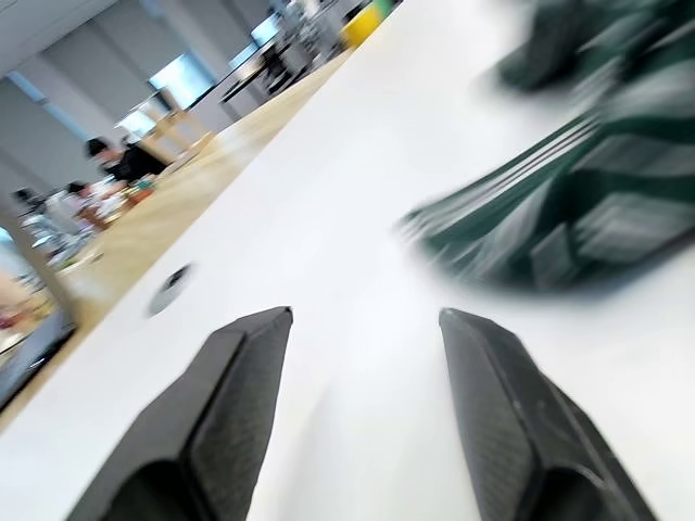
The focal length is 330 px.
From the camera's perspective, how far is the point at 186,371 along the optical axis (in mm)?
64

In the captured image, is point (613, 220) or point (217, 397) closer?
point (217, 397)

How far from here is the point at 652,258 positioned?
0.089m

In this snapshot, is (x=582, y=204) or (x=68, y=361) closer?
(x=582, y=204)

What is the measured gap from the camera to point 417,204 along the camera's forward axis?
0.546 feet

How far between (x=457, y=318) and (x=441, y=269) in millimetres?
50

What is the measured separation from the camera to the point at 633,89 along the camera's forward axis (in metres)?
0.102

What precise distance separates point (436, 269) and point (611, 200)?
2.35 inches

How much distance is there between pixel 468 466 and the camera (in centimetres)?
8.3

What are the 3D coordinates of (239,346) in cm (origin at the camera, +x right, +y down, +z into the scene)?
(-2.5, 1.4, 7.1)

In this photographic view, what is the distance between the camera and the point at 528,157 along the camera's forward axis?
13.5 cm

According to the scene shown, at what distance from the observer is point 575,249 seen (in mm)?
97

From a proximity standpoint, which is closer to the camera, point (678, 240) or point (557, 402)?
point (557, 402)

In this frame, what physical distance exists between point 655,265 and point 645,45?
0.086m

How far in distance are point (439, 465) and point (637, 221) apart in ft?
0.280

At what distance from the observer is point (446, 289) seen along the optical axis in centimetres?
12.5

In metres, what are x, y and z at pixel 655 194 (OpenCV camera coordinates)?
(0.082, -0.024, 0.089)

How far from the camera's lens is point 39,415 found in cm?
26.7

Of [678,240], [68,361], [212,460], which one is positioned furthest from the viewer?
[68,361]

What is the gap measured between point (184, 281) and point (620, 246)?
0.958 ft

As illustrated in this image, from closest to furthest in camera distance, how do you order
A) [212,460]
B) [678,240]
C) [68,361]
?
1. [212,460]
2. [678,240]
3. [68,361]

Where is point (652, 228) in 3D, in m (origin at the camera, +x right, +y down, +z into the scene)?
(0.081, -0.015, 0.089)

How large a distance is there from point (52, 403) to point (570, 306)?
367 millimetres
